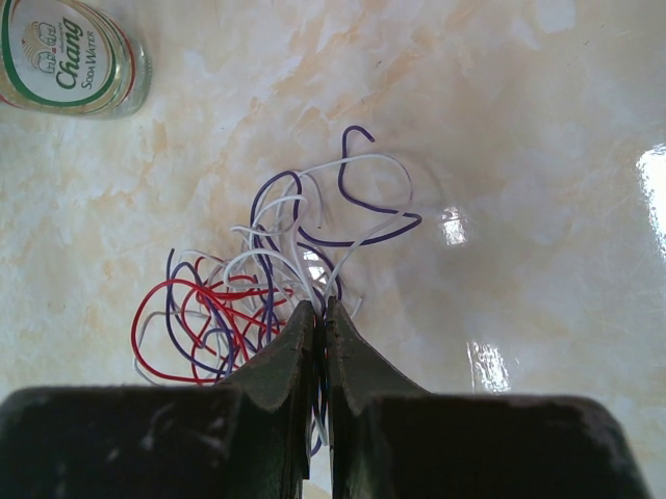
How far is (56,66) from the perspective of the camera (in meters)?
0.201

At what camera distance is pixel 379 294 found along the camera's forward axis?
0.653 feet

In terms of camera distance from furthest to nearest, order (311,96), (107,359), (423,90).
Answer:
(107,359) > (311,96) > (423,90)

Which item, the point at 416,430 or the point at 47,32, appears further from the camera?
the point at 47,32

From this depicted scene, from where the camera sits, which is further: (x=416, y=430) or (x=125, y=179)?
(x=125, y=179)

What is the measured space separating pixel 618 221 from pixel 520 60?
7.2 centimetres

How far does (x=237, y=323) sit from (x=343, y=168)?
0.116 meters

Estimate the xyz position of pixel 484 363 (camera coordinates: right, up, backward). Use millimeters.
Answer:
(67, -49, -179)

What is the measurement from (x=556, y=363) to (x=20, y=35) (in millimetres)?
276

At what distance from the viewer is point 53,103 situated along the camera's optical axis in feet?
0.700

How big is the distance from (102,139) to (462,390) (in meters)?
0.281

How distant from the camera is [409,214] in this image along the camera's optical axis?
187 millimetres

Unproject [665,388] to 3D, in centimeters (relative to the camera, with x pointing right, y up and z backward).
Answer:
(12.3, -5.0, -14.9)

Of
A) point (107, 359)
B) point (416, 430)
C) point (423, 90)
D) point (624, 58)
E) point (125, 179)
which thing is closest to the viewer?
point (416, 430)

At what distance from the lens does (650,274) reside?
146 millimetres

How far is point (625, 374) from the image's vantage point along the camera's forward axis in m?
0.154

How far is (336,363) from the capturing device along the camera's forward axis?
0.090 metres

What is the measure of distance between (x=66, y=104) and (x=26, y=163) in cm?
16.0

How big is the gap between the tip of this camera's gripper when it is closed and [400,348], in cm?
6.6

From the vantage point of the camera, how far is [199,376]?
27.0 centimetres

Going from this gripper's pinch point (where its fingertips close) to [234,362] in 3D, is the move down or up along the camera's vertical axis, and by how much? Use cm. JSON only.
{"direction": "down", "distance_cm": 4.8}

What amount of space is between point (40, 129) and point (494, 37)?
33.6cm

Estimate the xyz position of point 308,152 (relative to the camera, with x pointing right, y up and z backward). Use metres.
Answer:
(-0.012, 0.051, -0.207)

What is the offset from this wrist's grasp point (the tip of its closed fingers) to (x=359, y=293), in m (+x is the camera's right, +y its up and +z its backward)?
(0.017, 0.000, -0.055)

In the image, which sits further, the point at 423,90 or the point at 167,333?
the point at 167,333

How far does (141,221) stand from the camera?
0.276 metres

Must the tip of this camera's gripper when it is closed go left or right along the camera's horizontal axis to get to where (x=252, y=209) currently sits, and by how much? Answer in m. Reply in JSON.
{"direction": "left", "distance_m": 0.041}
